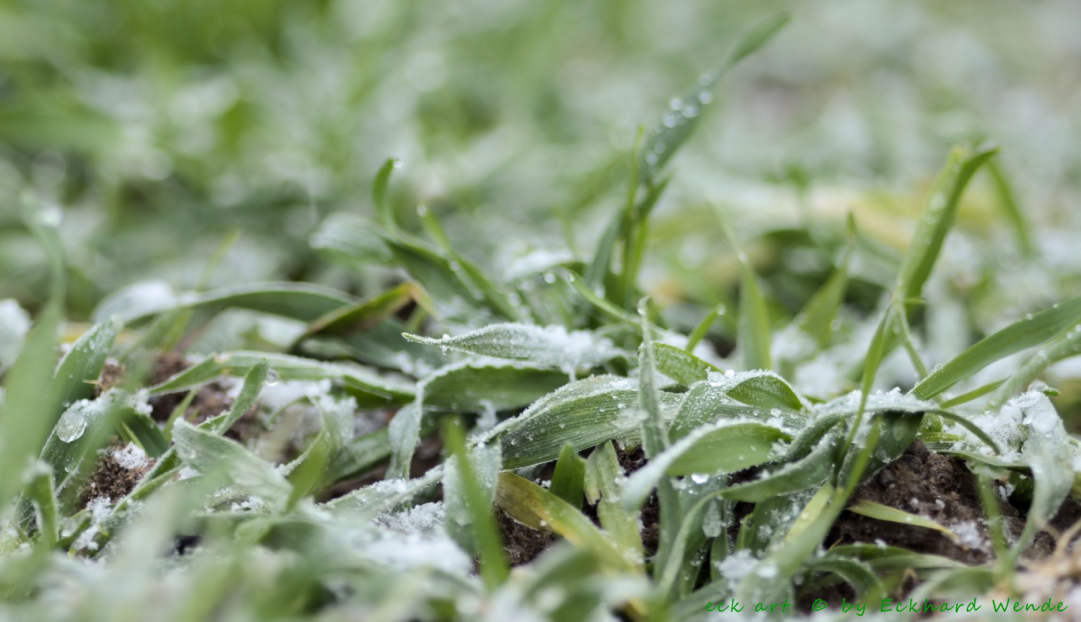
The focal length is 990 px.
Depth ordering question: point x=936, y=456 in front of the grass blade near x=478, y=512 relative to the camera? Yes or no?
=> No
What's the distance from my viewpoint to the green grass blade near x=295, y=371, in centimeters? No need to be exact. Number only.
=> 25
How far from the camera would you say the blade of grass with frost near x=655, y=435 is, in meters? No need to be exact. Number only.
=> 0.20
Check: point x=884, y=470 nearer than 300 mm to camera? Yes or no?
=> Yes
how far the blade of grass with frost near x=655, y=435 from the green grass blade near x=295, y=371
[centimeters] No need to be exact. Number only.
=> 10
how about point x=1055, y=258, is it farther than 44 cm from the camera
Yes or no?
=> No
